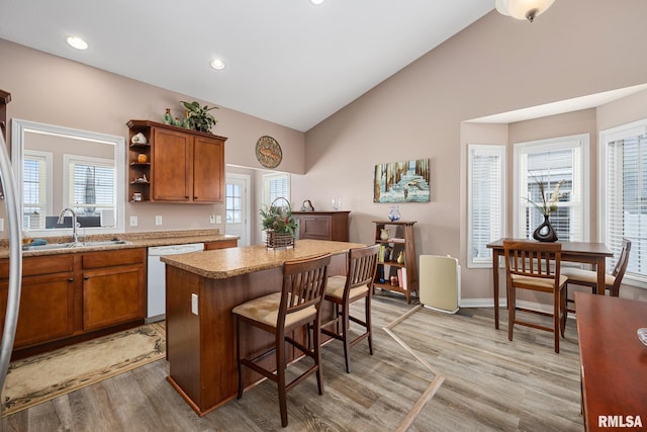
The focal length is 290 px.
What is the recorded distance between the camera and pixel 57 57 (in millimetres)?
3031

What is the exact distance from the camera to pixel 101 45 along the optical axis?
9.77 ft

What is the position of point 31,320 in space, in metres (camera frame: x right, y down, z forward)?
(-2.54, 0.91, 2.50)

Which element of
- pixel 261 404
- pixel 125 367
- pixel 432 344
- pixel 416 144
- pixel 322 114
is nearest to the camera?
pixel 261 404

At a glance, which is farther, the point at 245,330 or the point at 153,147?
the point at 153,147

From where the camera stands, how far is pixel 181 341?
202cm

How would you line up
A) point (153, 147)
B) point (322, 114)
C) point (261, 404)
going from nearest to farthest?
point (261, 404) < point (153, 147) < point (322, 114)

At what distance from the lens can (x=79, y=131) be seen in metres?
3.19

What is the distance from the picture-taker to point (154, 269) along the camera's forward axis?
322 centimetres

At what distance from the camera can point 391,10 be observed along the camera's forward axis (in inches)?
126

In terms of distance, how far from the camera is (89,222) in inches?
133

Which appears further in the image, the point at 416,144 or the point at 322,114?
the point at 322,114

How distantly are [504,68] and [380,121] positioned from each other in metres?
1.73

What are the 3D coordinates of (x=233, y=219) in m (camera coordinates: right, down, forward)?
(-2.01, 0.07, 6.38)

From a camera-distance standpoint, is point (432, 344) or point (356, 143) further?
point (356, 143)

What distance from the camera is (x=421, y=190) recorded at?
4.14m

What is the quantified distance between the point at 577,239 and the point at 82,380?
518 centimetres

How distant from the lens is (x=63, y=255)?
2.66 m

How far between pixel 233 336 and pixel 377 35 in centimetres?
364

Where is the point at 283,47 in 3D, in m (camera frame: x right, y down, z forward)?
(-0.48, -2.01, 3.42)

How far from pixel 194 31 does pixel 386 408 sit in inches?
150

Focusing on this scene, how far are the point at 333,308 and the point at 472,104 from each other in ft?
10.2

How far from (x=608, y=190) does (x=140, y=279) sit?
17.3 feet
